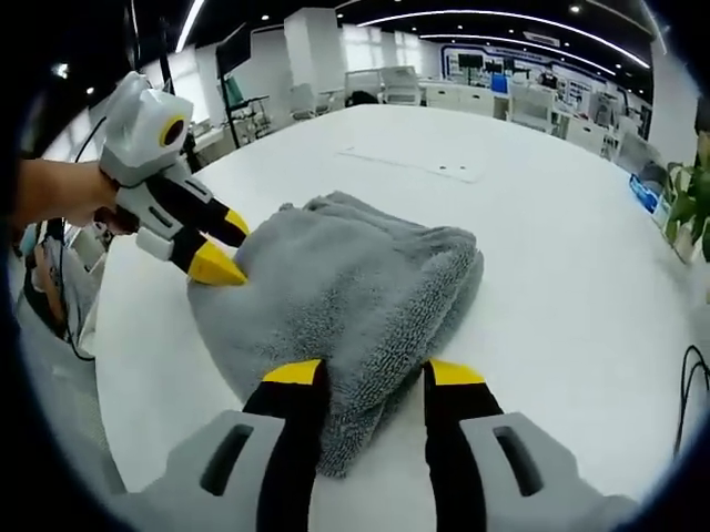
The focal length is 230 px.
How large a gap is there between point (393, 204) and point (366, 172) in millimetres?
108

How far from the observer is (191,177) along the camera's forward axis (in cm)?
17.5

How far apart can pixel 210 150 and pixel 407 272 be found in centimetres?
241.4

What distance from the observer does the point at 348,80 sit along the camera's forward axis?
223.8 cm

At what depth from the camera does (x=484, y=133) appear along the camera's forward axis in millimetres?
493

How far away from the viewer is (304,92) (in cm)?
261.9

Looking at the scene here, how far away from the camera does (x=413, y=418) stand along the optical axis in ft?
0.374

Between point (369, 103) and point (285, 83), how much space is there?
2.950 metres

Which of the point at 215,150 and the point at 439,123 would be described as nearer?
the point at 439,123

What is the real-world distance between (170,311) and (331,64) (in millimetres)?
4664

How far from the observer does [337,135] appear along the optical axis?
21.26 inches

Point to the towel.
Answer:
[344,288]

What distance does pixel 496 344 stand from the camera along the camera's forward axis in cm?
13.9

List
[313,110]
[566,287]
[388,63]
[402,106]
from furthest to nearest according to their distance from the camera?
[388,63]
[313,110]
[402,106]
[566,287]

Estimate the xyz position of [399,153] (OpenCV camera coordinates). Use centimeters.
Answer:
(5.9, -19.5, 39.6)

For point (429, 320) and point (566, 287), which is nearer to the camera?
point (429, 320)

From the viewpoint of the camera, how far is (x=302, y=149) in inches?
19.63

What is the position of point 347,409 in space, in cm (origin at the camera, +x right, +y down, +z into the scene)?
(-0.9, 6.7, 9.1)
